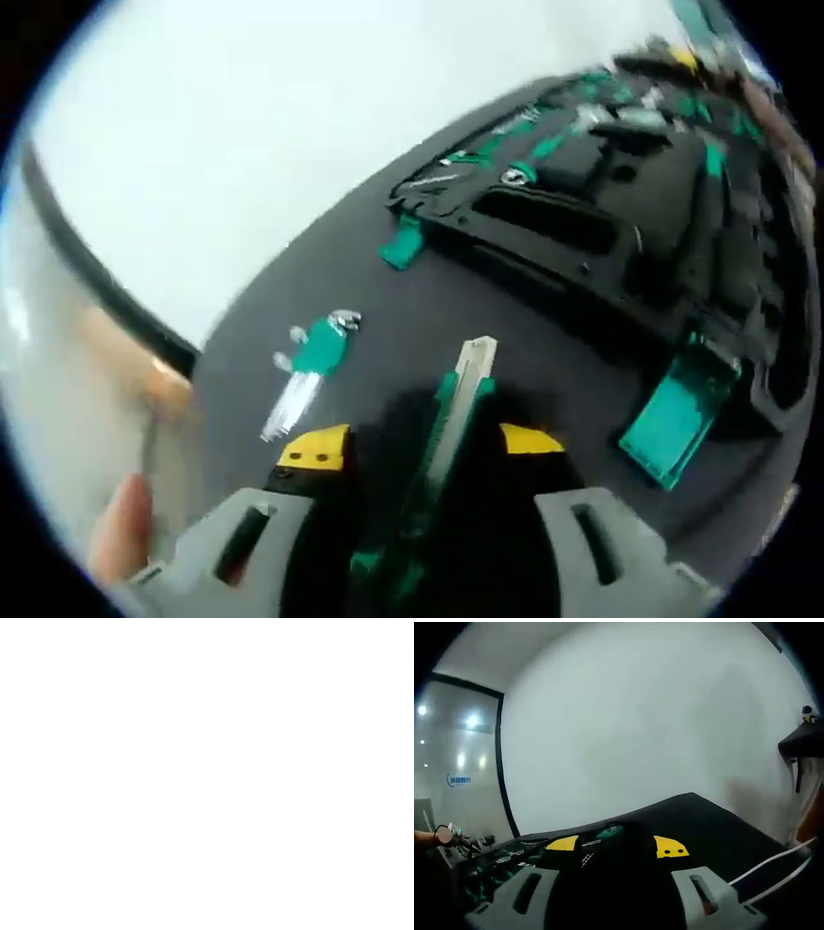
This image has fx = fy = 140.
Camera-to-pixel [545, 819] range in inches? Leave out the unit.

29.6

How much farther away does pixel [569, 797] sit than pixel [660, 686] in inches? Leave out the unit.

6.7

In three-dimensional space, how far apart are pixel [660, 686] and pixel [543, 758] in inches? Leave out the unit.

29.5

Nearer to camera: pixel [633, 785], or pixel [544, 753]?

pixel [633, 785]

What is the distance between pixel [569, 797] and pixel [653, 712], measured point to point in inches? Leave out the unit.

22.9

